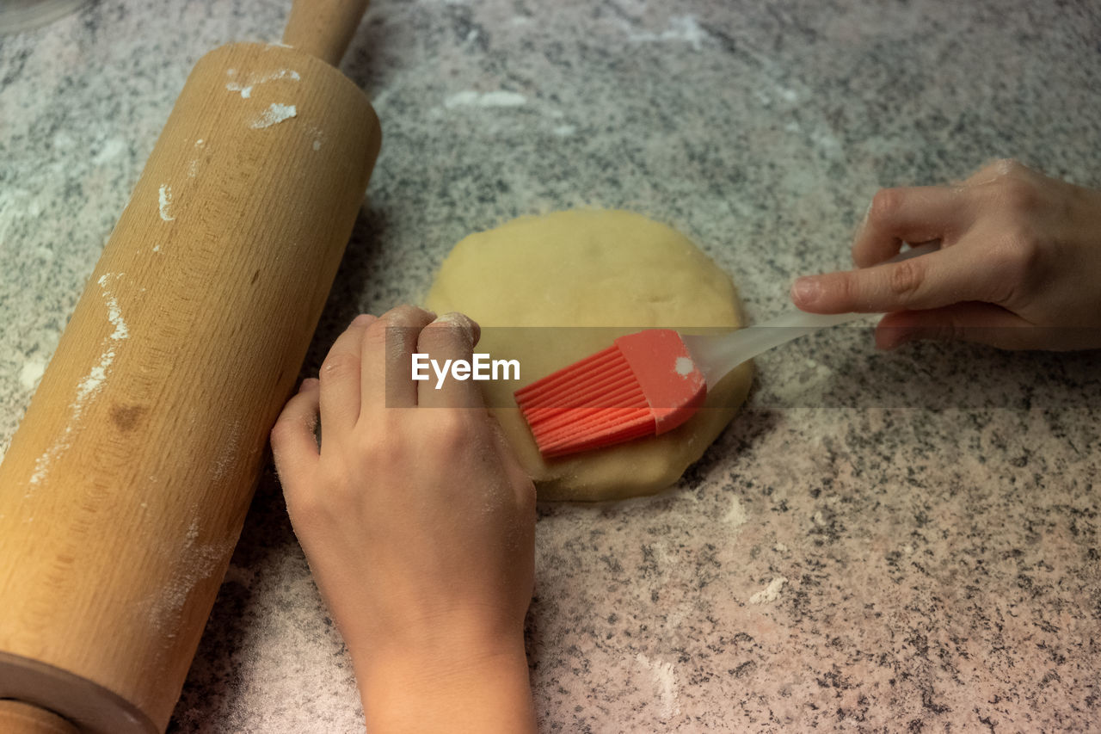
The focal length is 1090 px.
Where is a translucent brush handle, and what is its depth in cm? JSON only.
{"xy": [770, 334], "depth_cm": 41.0}
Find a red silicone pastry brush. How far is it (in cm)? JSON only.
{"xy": [649, 380], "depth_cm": 39.6}
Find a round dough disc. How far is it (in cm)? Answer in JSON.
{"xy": [589, 294], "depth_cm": 43.2}
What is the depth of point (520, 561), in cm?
36.5
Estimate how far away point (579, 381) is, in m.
0.399
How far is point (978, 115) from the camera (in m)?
0.517
